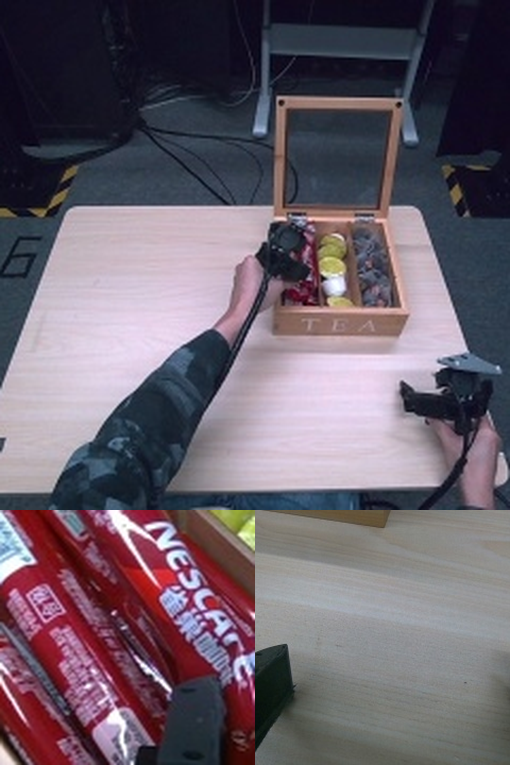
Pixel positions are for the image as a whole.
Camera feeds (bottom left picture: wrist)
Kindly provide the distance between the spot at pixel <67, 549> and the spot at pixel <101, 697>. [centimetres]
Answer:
Approximately 4.6 centimetres.
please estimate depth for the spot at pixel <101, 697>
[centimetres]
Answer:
Roughly 11.3 centimetres from the viewpoint.
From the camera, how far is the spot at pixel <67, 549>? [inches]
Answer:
Close to 5.5 inches.
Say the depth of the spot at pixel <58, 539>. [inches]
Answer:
5.6 inches or so.
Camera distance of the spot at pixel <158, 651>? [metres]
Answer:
0.123 metres.
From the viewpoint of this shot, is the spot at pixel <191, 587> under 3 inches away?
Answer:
no
